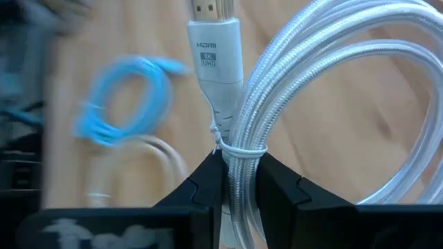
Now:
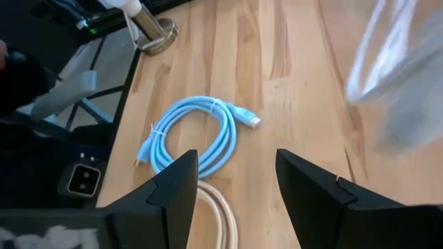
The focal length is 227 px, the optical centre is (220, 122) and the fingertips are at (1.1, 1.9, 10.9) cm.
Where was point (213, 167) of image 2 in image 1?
[157, 120]
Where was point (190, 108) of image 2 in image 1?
[123, 75]
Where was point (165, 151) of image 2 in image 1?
[103, 123]
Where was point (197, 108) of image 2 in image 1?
[130, 73]
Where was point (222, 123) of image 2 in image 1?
[155, 79]
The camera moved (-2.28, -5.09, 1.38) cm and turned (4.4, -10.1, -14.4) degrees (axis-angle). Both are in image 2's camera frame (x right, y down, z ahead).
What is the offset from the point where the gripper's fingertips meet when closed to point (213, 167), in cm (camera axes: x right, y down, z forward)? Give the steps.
Match in image 1: (157, 120)
Lens distortion: small
Without the rotation = (157, 120) rotated by (-4.4, 10.1, 14.4) degrees = (198, 127)
Disparity in y = 127 - 167 = -40 px
Pixels from centre = 127 - 122 = 5 px
Depth = (focal length * move down - pixels from centre * move ahead) / disparity = (227 * (-5.09) - 5 * 1.38) / (-40) = (-1155.43 - 6.9) / (-40) = -1162.33 / (-40) = 29.1 cm
Right of the camera = (x - centre x) * depth / focal length = (213 - 220) * 29.1 / 227 = -0.9 cm
Down from the camera = (y - centre y) * depth / focal length = (167 - 122) * 29.1 / 227 = 5.8 cm
Offset = (right, down, depth) - fingertips = (-0.9, 5.8, 29.1) - (1.1, 1.9, 10.9) = (-2.0, 3.9, 18.2) cm
If I closed now, would that point be between the fingertips? no
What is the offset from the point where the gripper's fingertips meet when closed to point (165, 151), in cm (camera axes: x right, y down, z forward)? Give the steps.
Match in image 1: (103, 123)
Lens distortion: small
Without the rotation = (103, 123) rotated by (-4.4, 10.1, 14.4) degrees = (151, 117)
Disparity in y = 117 - 151 = -34 px
Pixels from centre = 117 - 122 = -5 px
Depth = (focal length * move down - pixels from centre * move ahead) / disparity = (227 * (-5.09) - (-5) * 1.38) / (-34) = (-1155.43 - (-6.9)) / (-34) = -1148.53 / (-34) = 33.8 cm
Right of the camera = (x - centre x) * depth / focal length = (165 - 220) * 33.8 / 227 = -8.2 cm
Down from the camera = (y - centre y) * depth / focal length = (151 - 122) * 33.8 / 227 = 4.3 cm
Offset = (right, down, depth) - fingertips = (-8.2, 4.3, 33.8) - (1.1, 1.9, 10.9) = (-9.3, 2.4, 22.9) cm
If I closed now, would that point be between the fingertips? no
